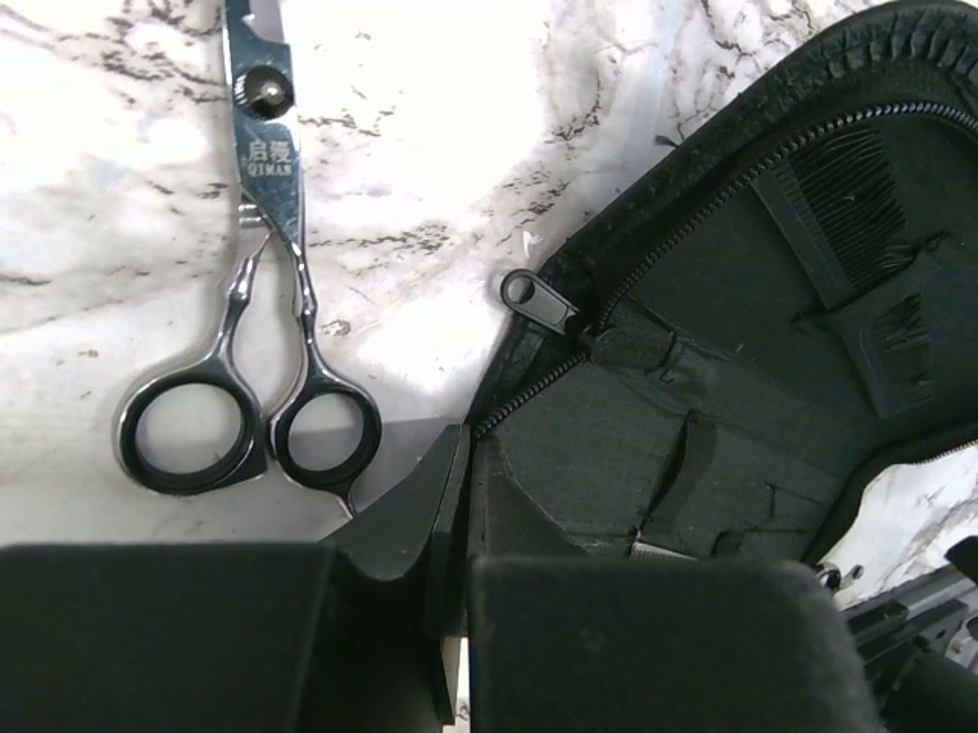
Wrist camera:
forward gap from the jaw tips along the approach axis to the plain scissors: 24 millimeters
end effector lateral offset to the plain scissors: 33 millimeters left
